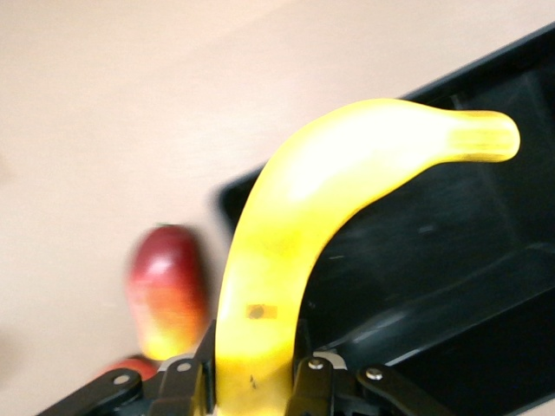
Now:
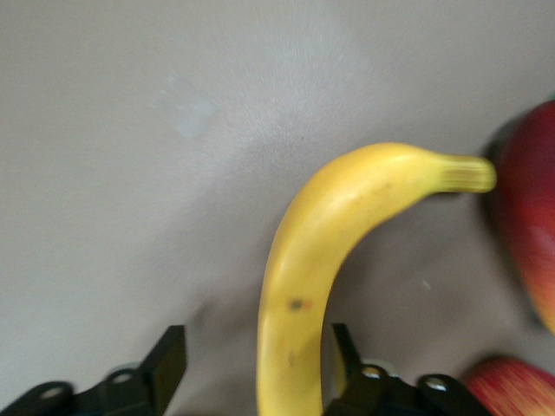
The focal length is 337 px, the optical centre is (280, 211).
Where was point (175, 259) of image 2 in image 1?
out of view
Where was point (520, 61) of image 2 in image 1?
[182, 194]
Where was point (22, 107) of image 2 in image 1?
out of view
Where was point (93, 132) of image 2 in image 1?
out of view
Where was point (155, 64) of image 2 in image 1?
out of view
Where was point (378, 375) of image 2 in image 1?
on the gripper
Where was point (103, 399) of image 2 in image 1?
on the gripper
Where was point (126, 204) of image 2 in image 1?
out of view
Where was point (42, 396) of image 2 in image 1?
on the gripper
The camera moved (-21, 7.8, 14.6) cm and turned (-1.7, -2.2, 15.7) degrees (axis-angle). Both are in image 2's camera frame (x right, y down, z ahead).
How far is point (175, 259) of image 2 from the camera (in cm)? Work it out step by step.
Same point in image 1: out of view, so can't triangulate
Depth ≈ 18.8 cm
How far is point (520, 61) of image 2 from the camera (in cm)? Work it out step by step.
Same point in image 1: (182, 194)
Lens distortion: small
Without the rotation = (182, 194) rotated by (1.7, 2.2, -15.7) degrees = (193, 209)
Disparity in x = 193 - 520 = -327 px
Pixels from centre = 193 - 280 = -87 px
Depth = (focal length × move right - pixels from centre × move ahead) / disparity = (337 × (-21) - (-87) × 14.6) / (-327) = (-7077 - (-1270.2)) / (-327) = -5806.8 / (-327) = 17.8 cm
